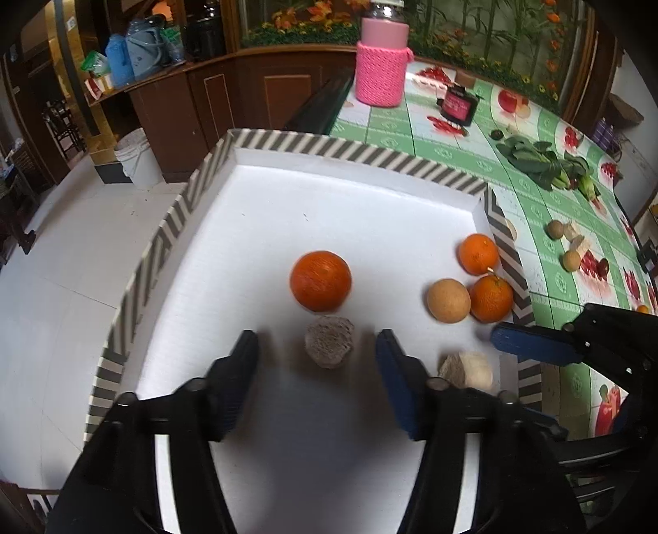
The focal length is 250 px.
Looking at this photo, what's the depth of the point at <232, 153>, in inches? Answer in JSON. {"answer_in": 7.3}
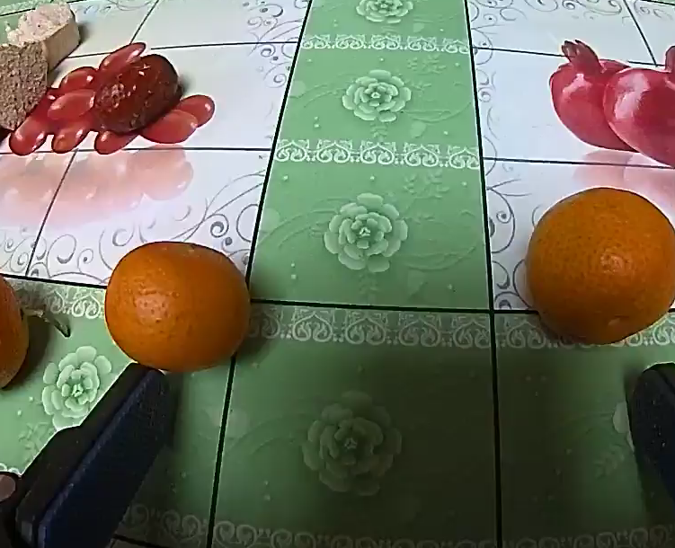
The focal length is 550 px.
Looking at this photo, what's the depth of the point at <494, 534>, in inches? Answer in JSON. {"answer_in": 3.9}
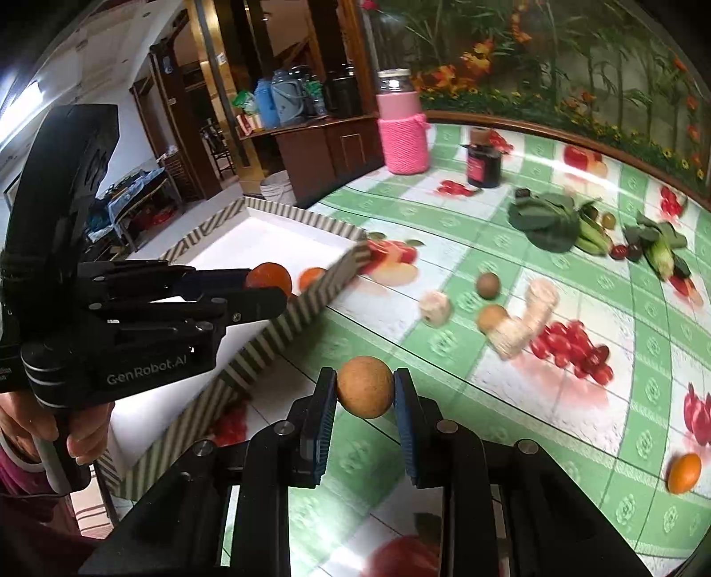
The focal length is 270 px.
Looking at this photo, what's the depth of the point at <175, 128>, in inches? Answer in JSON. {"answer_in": 88.0}
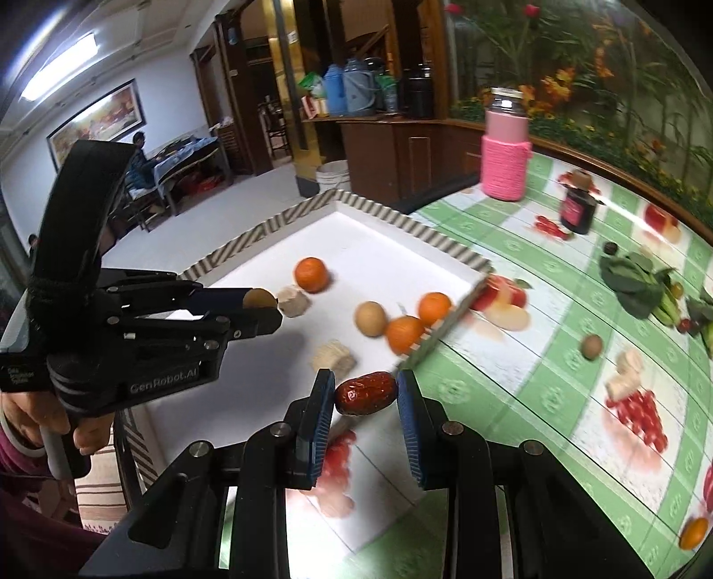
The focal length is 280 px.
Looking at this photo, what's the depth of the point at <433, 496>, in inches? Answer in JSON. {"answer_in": 5.3}
